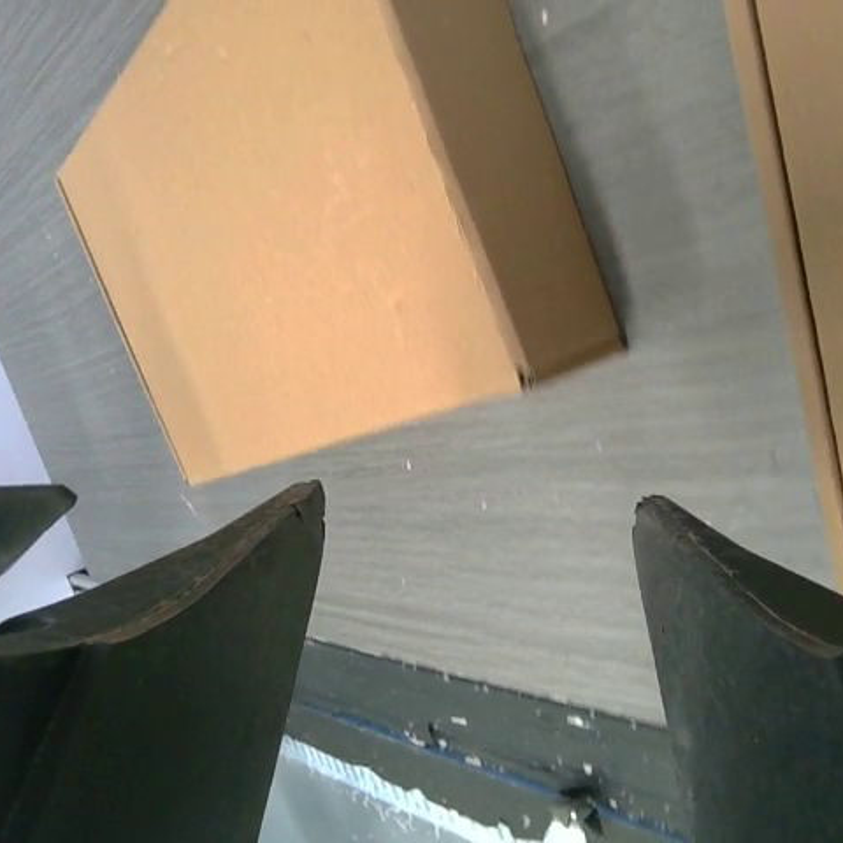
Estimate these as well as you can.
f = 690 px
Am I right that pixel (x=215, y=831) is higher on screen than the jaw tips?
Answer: No.
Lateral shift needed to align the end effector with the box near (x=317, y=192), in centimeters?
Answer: 5.8 centimeters left to line up with the box near (x=317, y=192).
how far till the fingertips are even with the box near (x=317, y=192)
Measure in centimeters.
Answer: Estimated 13.1 centimeters.
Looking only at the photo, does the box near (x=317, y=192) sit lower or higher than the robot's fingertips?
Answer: The box near (x=317, y=192) is higher in the photo.
